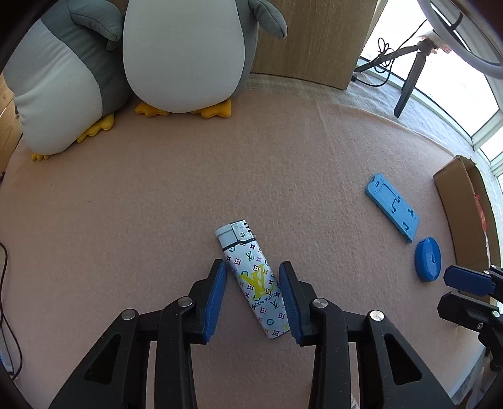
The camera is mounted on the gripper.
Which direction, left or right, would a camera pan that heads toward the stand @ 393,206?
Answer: right
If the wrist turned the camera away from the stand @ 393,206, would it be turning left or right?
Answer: left
